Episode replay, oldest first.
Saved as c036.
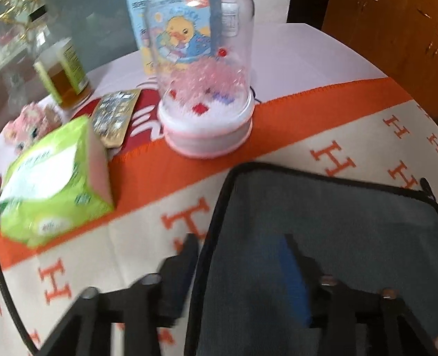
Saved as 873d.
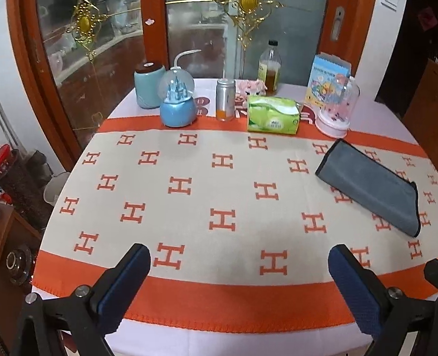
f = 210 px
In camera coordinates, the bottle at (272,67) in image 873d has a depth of 623 mm.
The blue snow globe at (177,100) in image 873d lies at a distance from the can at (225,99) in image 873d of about 127 mm.
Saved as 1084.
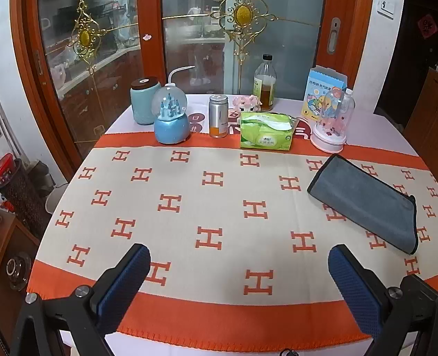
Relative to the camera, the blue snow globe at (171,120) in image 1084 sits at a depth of 535 mm.
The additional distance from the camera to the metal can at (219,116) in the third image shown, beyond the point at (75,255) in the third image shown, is 213 mm.
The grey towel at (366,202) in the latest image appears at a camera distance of 406 mm.
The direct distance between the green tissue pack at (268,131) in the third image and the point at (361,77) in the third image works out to 595 mm.
